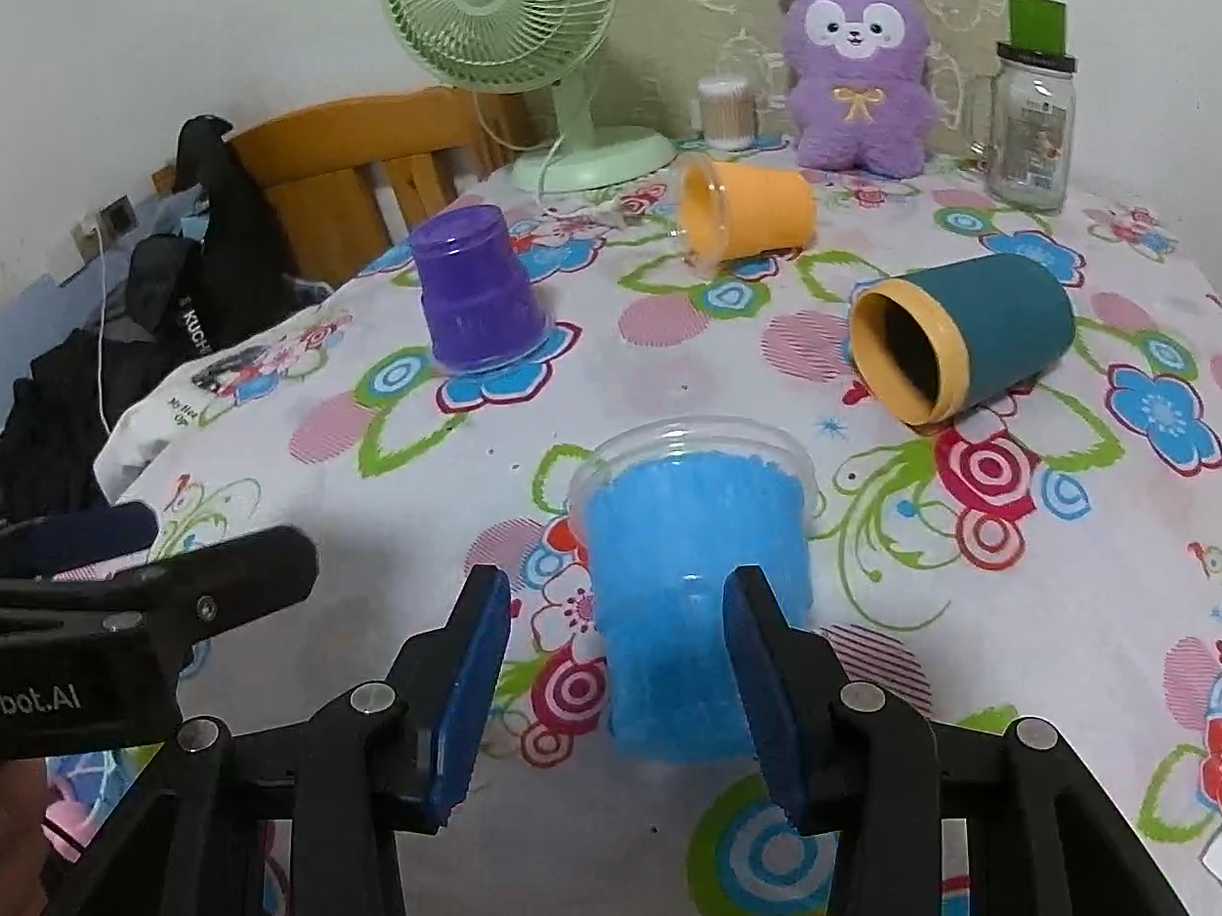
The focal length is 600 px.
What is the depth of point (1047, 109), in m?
0.335
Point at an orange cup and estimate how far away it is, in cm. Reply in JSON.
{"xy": [736, 209], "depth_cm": 33.4}
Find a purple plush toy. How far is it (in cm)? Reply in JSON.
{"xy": [855, 37], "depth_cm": 41.8}
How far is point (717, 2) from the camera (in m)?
0.511
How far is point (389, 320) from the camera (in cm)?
40.5
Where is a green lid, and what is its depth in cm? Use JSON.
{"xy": [1034, 20], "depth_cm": 29.8}
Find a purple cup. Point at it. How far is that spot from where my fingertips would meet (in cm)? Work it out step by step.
Where the fingertips would meet: at (619, 596), depth ≈ 12.9 cm
Purple cup: at (485, 319), depth ≈ 31.1 cm
Ahead = object depth - fingertip depth = 31.1 - 12.9 = 18.2 cm
Right of the fingertips ≈ -6.9 cm
Down from the fingertips ≈ -9.5 cm
Distance = √(ahead² + right² + down²) = √(18.2² + (-6.9)² + (-9.5)²) = 21.7 cm
